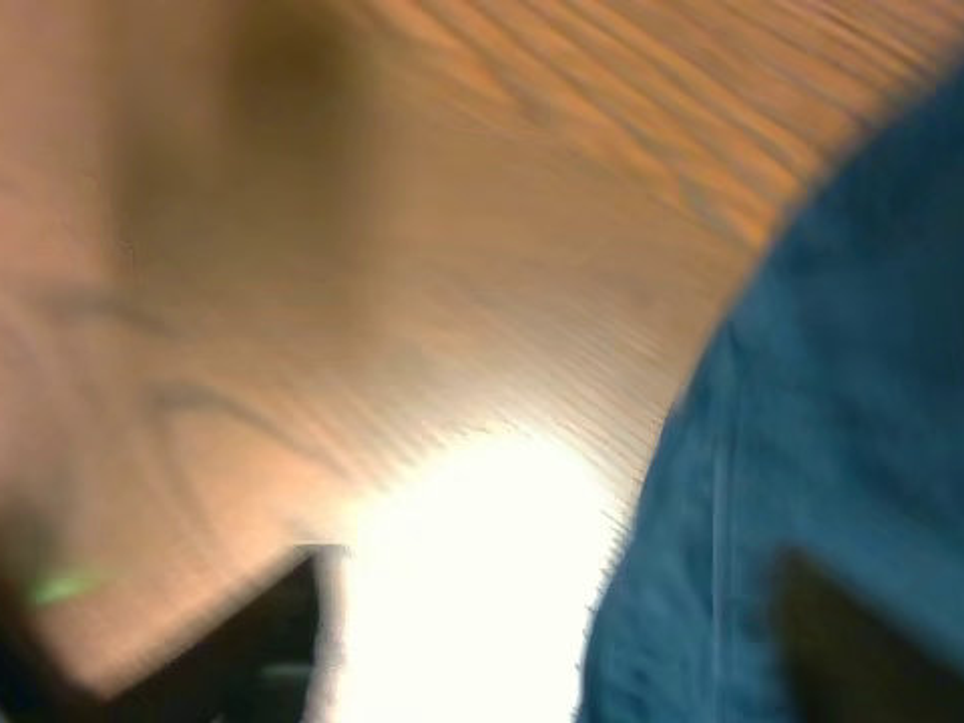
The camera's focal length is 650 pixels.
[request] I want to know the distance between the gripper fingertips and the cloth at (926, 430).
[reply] Distance from the fingertips to the cloth: 190 millimetres.
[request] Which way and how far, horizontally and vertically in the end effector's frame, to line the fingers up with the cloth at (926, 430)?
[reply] Go 134 millimetres to the right and 47 millimetres down.
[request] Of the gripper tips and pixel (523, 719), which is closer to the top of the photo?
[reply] The gripper tips are nearer the top of the photo than pixel (523, 719).
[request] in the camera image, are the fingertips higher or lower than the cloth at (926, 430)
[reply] The fingertips are lower in the camera image.
